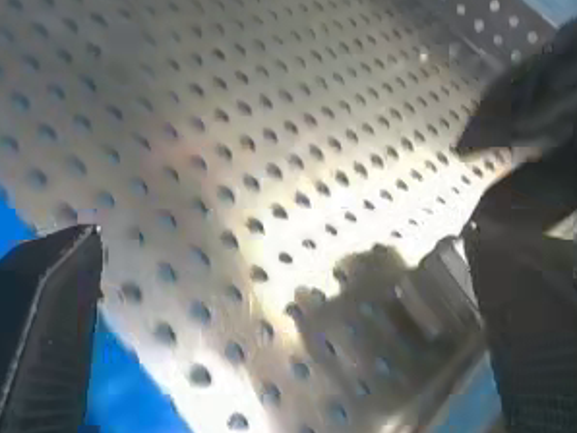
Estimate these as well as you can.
- camera-nearest of the point at [411, 265] and the point at [117, 134]: point at [117, 134]
- distance from camera to the point at [283, 404] (inches): 8.3
- the point at [14, 163] distance to camera (inches): 8.3
- point-to-point distance the point at [376, 205]–the point at [14, 163] (inches): 5.6
